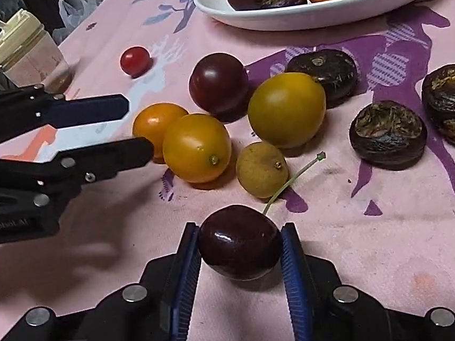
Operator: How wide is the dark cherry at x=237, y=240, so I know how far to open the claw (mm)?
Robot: About 30 mm.
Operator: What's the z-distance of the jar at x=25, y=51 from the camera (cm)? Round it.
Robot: About 33 cm.
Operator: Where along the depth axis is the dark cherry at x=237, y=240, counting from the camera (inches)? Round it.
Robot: About 4 in.
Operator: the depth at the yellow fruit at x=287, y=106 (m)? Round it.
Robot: About 0.15 m.
